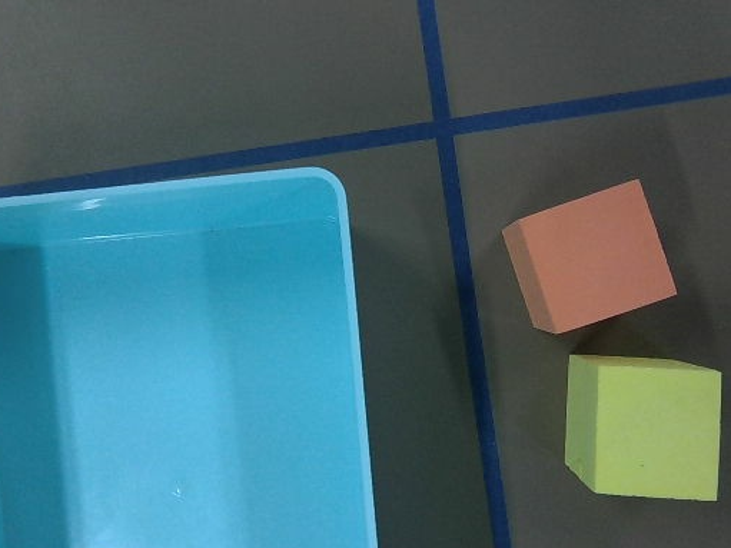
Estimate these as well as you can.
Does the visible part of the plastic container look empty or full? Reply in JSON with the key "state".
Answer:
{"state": "empty"}
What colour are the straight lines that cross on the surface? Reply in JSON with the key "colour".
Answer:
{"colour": "dark blue"}
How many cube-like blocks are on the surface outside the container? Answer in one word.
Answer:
Two
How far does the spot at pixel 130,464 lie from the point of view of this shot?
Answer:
Its depth is about 40.0 centimeters.
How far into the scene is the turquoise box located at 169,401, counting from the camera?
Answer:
I'd say 40.0 centimeters.
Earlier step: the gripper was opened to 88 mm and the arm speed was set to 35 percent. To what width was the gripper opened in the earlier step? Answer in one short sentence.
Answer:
The gripper was opened to 88 mm.
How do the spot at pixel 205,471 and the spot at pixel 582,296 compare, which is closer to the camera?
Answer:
It's the spot at pixel 582,296.
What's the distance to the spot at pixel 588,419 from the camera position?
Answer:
It's 34.8 centimeters away.
